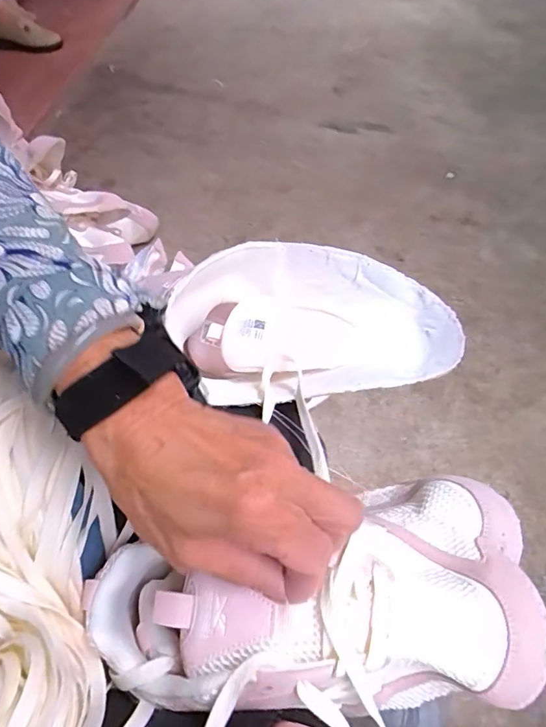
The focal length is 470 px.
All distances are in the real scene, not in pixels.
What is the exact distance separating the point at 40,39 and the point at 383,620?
2044 millimetres

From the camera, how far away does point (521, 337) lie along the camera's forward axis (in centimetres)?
88.0

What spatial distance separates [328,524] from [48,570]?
0.524ft

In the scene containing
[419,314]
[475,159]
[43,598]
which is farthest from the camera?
[475,159]

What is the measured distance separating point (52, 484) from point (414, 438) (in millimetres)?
586

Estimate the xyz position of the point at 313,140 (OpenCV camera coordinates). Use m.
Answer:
(0.116, -0.639, 1.336)

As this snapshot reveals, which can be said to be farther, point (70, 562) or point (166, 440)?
point (70, 562)

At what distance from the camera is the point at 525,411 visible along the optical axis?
78.4 centimetres

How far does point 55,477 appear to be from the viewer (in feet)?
0.865

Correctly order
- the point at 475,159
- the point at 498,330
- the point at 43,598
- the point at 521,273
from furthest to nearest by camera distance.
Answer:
1. the point at 475,159
2. the point at 521,273
3. the point at 498,330
4. the point at 43,598

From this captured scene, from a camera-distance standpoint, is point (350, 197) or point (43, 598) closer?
point (43, 598)

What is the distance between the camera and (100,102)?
4.794 ft

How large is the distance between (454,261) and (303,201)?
0.371 metres

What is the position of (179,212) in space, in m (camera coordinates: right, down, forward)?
(-0.238, -0.385, 1.188)

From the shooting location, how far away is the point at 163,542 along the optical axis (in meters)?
0.205

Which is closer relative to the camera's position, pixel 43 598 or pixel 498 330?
pixel 43 598

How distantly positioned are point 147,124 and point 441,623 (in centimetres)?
143.1

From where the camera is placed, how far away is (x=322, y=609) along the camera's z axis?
22.8 centimetres

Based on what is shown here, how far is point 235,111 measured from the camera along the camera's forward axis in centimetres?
145.1

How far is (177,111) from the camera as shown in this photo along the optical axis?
137.7 centimetres

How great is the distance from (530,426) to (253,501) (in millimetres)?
719

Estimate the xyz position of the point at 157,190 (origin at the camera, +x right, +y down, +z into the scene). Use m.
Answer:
(-0.306, -0.459, 1.235)

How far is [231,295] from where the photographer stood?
0.404 m
